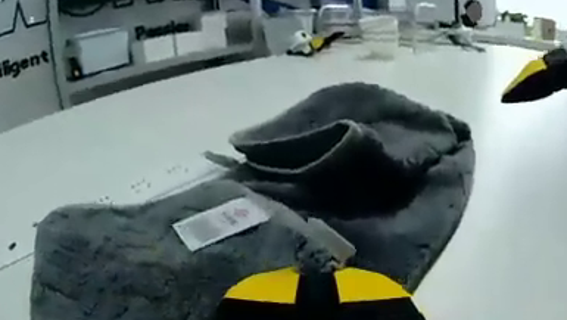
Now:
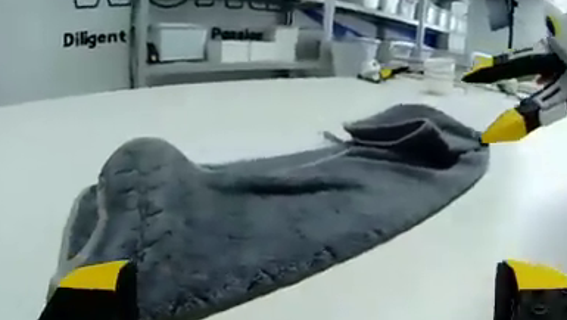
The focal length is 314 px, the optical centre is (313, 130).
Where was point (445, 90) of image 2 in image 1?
[390, 52]
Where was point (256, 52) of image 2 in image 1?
[183, 45]
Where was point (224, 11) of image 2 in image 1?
[145, 7]
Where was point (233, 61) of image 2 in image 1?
[159, 59]
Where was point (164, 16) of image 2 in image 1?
[82, 26]
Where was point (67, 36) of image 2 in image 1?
out of view
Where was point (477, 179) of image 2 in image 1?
[465, 203]
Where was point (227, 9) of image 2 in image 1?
[148, 5]
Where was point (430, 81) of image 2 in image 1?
[372, 44]
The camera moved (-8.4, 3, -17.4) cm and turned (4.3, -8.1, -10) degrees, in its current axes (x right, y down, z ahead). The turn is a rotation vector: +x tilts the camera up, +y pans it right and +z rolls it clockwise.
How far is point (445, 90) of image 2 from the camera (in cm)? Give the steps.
Match in image 1: (390, 52)
Lens distortion: too large to triangulate
Depth: about 106.5 cm
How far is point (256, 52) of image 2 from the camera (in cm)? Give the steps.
Match in image 1: (183, 45)
Lens distortion: too large to triangulate
Depth: about 234.3 cm
